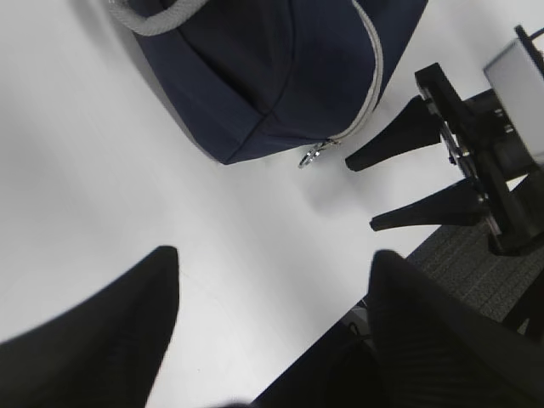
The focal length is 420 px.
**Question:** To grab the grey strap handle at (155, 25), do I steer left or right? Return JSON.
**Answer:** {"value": "left"}

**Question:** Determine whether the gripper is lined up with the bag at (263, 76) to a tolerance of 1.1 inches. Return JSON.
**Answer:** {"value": false}

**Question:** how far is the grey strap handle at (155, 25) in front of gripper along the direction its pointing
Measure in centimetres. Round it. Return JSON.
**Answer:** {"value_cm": 15}

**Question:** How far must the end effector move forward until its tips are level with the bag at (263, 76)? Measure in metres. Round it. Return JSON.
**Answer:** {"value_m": 0.12}

